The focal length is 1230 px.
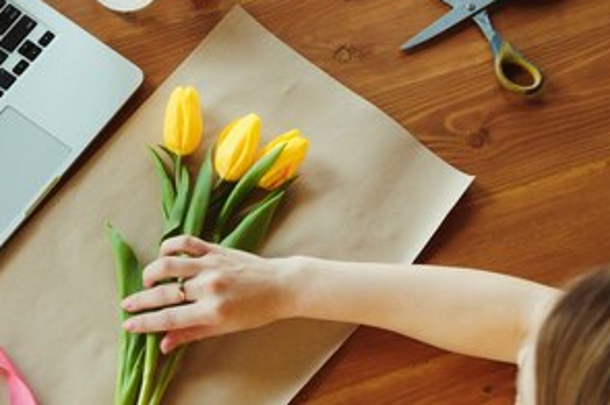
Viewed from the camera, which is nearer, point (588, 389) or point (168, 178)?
point (588, 389)

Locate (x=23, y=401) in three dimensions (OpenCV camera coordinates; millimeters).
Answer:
(-218, 155, 936)

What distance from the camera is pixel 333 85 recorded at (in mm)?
1102

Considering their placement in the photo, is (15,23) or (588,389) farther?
(15,23)

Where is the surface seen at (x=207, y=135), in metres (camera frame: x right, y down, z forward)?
(-0.08, -0.06, 1.07)

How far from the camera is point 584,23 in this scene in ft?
3.80

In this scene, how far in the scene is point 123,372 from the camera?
37.4 inches

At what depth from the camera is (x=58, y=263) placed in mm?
1003

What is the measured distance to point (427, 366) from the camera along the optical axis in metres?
1.01

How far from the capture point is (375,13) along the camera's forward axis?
1144 mm

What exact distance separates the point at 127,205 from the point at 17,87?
15 cm

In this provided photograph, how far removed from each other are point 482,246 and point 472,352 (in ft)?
0.33

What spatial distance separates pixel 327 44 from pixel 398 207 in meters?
0.17

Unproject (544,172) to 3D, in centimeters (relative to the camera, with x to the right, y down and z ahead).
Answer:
(21, -3, 109)

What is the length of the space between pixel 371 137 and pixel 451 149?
2.8 inches

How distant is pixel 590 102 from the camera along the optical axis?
1.13 metres

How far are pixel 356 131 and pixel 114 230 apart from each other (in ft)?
0.76

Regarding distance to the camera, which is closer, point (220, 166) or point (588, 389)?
point (588, 389)

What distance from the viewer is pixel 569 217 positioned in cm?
107

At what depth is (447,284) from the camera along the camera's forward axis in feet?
3.28

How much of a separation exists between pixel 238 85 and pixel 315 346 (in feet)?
0.81
